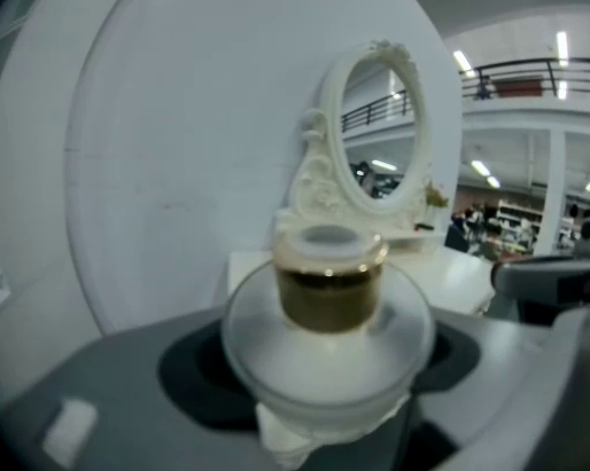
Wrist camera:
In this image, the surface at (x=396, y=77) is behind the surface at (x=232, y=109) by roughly eighty-two millimetres.
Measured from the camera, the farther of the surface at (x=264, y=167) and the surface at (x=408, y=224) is the surface at (x=408, y=224).
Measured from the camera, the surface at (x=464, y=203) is three thousand seven hundred sixty-two millimetres away.
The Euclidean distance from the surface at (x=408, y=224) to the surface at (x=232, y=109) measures seven hundred thirty-two millimetres.
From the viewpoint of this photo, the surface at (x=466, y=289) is three hundred thirty-five millimetres away.
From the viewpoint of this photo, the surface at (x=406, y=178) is six hundred eighteen millimetres away.
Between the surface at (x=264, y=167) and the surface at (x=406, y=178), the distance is five hundred eighty-nine millimetres.
